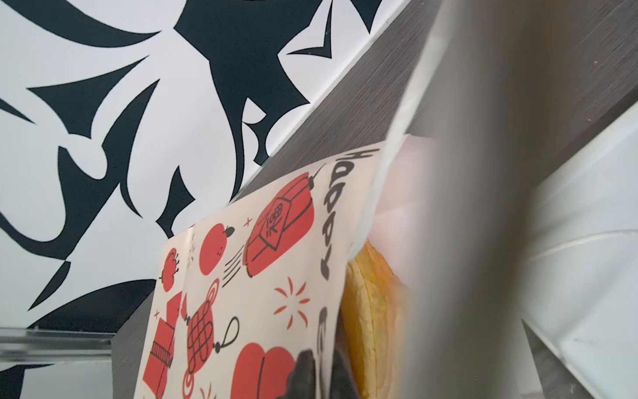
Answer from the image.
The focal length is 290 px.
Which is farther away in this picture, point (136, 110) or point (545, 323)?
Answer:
Point (136, 110)
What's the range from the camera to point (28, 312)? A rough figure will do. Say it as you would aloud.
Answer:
Forty-three centimetres
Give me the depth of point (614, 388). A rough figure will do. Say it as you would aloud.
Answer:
Seventeen centimetres
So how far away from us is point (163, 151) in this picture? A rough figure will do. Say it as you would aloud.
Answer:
Thirty-eight centimetres
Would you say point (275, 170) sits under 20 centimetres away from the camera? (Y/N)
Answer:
N
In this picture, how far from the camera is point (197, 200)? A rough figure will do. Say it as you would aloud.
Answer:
Forty-five centimetres
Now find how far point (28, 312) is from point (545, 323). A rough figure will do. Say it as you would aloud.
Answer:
Sixty-three centimetres
